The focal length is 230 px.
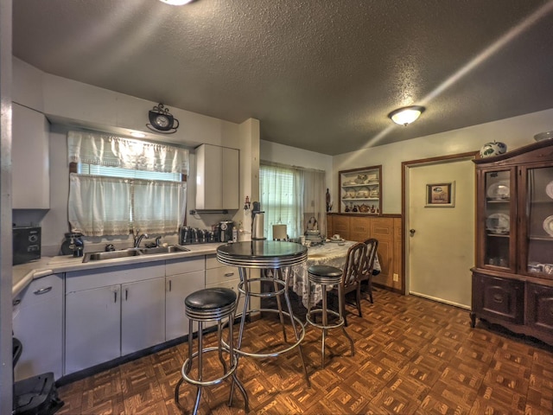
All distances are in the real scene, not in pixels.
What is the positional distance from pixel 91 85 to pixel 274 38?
1726mm

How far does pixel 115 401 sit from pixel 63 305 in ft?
2.50

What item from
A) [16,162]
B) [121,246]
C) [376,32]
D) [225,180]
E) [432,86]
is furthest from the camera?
[225,180]

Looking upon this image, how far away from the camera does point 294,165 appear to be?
4.06 meters

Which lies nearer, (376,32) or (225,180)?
(376,32)

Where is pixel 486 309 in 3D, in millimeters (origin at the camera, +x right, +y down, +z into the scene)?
(2238, 1094, 2484)

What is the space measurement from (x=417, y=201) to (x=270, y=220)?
2255 millimetres

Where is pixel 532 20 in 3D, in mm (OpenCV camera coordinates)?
(1446, -1056, 1312)

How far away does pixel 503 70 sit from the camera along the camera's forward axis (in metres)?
1.77

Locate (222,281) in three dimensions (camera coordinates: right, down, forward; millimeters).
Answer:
(-576, 787, 2479)

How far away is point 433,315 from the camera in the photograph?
2.86 meters

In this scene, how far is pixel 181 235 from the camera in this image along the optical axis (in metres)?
2.74

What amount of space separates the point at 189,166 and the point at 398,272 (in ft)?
11.2

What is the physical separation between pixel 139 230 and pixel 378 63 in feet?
8.90

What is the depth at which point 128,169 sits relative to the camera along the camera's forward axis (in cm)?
246

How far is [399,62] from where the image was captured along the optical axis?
67.2 inches

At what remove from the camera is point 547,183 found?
2.24 metres

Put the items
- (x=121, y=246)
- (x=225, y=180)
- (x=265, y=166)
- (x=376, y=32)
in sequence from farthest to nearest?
(x=265, y=166) → (x=225, y=180) → (x=121, y=246) → (x=376, y=32)

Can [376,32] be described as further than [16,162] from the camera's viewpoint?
No

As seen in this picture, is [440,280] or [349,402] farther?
[440,280]

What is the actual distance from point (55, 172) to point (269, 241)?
2042 mm

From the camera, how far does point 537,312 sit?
218 cm

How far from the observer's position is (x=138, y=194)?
252 centimetres
